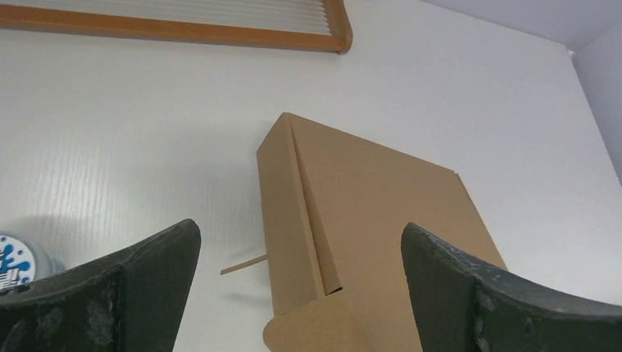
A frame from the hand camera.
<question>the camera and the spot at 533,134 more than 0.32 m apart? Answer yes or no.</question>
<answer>Yes.</answer>
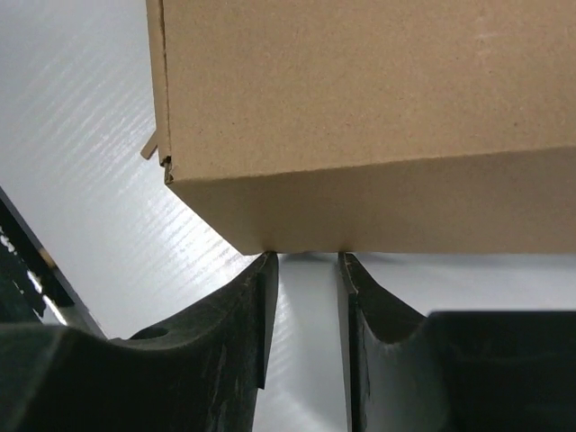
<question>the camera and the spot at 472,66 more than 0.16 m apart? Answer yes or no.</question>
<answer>No.</answer>
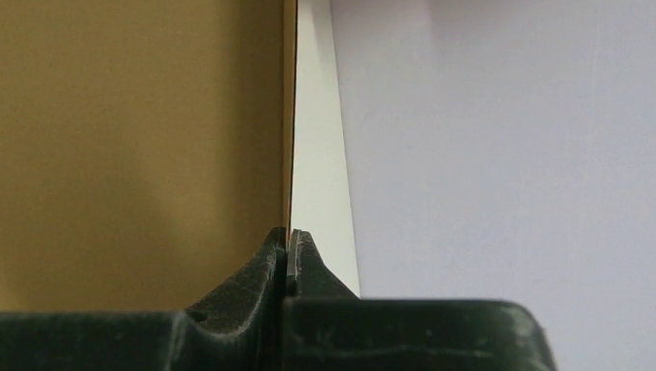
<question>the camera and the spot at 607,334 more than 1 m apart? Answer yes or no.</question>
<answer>No.</answer>
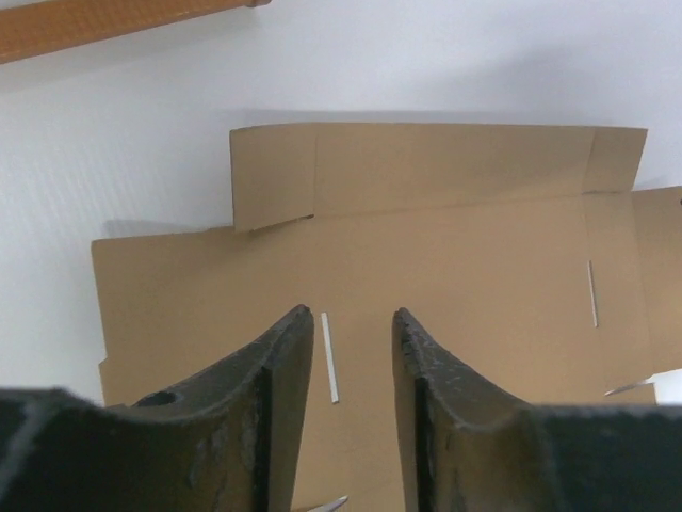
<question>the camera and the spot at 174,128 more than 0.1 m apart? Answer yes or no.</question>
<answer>Yes.</answer>
